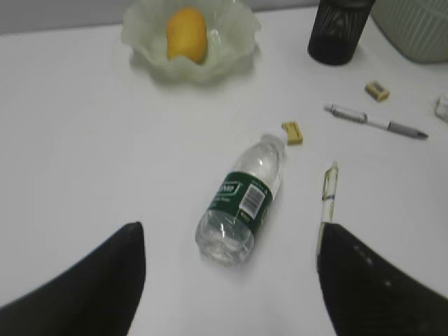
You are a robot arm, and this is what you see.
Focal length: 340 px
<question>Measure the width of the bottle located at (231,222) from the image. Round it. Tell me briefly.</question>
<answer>Around 5 cm across.</answer>
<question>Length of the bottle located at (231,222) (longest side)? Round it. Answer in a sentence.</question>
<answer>I make the bottle located at (231,222) about 17 cm.</answer>
